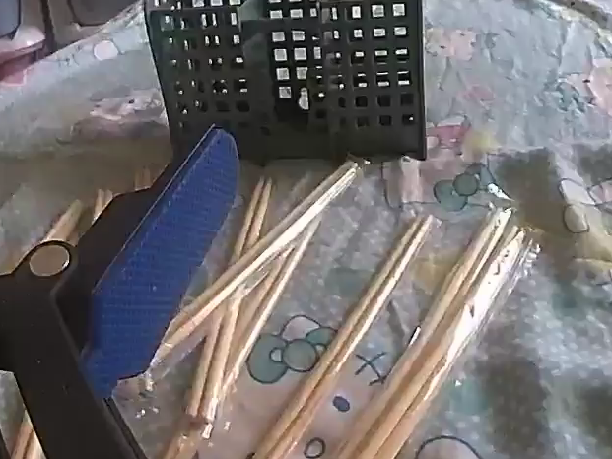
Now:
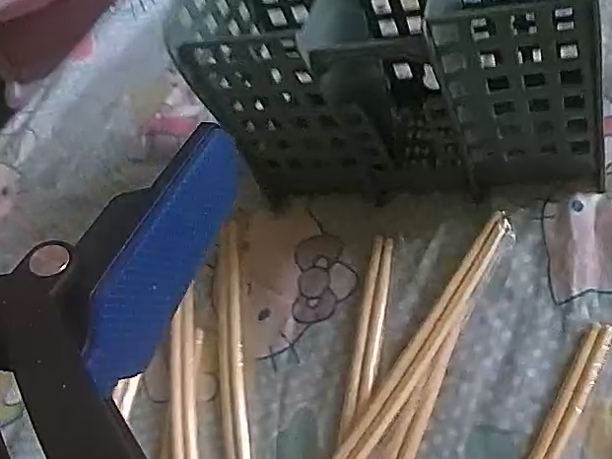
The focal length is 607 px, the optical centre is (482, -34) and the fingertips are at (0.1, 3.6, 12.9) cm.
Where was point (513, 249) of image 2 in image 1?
[359, 182]
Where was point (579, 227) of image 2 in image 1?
[408, 170]
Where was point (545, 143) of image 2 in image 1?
[384, 114]
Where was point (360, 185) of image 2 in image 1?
[249, 150]
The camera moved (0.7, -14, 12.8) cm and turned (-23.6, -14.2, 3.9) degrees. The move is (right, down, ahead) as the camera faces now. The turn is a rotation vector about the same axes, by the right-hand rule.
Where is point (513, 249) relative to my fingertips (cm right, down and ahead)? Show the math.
In image 1: (359, 182)
Lens distortion: large, but it mostly cancels out here
Corrected for the turn = (359, 182) rotated by (23.6, 14.2, -3.9) degrees = (521, -77)
Parallax in y = -77 - 249 = -326 px
Pixels from centre = -77 - (-34) = -43 px
Depth = (focal length · move down - pixels from centre · move ahead) / parallax = (607 · (-14) - (-43) · 12.8) / (-326) = (-8498 - (-550.4)) / (-326) = -7947.6 / (-326) = 24.4 cm
Right of the camera ≈ 1.4 cm
Down from the camera ≈ 12.4 cm
From the fingertips = (right, down, depth) - fingertips = (1.4, 12.4, 24.4) - (0.1, 3.6, 12.9) = (1.3, 8.8, 11.5) cm
Between the fingers? no
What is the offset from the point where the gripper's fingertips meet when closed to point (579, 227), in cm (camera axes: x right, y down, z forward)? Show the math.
In image 1: (408, 170)
Lens distortion: large, but it mostly cancels out here
Corrected for the turn = (408, 170) rotated by (23.6, 14.2, -3.9) degrees = (566, -89)
Parallax in y = -89 - 227 = -316 px
Pixels from centre = -89 - (-34) = -55 px
Depth = (focal length · move down - pixels from centre · move ahead) / parallax = (607 · (-14) - (-55) · 12.8) / (-316) = (-8498 - (-704)) / (-316) = -7794 / (-316) = 24.7 cm
Right of the camera ≈ 4.3 cm
Down from the camera ≈ 11.5 cm
From the fingertips = (right, down, depth) - fingertips = (4.3, 11.5, 24.7) - (0.1, 3.6, 12.9) = (4.2, 7.9, 11.8) cm
Between the fingers? no
